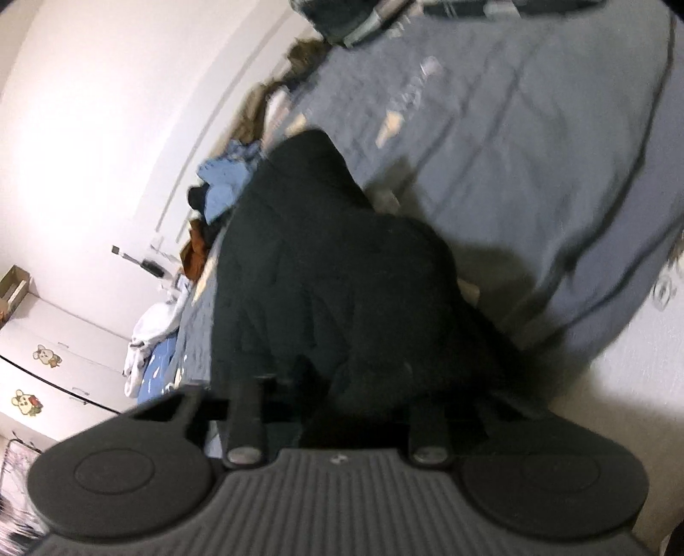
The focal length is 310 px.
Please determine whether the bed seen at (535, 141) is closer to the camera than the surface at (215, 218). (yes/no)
Yes

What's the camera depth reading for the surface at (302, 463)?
Approximately 2.1 inches.

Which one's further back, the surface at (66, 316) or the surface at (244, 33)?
The more distant is the surface at (66, 316).

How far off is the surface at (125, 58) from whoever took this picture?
The camera is 46.8 inches from the surface at (125, 58).

